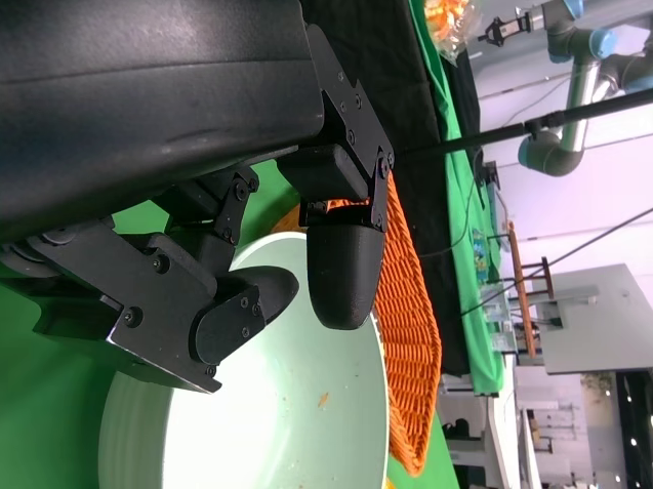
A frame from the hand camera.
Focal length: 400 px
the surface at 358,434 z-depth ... 306 mm
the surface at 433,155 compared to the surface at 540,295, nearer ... the surface at 433,155
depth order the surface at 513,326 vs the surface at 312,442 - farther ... the surface at 513,326
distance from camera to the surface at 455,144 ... 773 mm
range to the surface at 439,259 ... 918 mm
